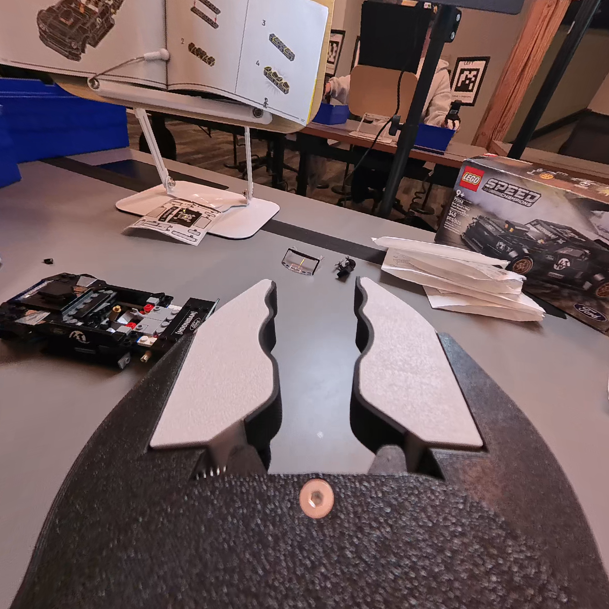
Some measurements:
depth of the spot at pixel (x=259, y=152) (centimetres): 357.7
the spot at pixel (x=526, y=545)-the spot at pixel (x=61, y=210) closer to camera: spot at pixel (x=526, y=545)
estimated 3D distance, the spot at pixel (x=31, y=333) to the spot at pixel (x=111, y=41) (centimetres): 32.9
the spot at pixel (x=457, y=596) distance to camera (centimetres): 3.9
the spot at pixel (x=111, y=41) distance from viewpoint (centimetres): 32.1
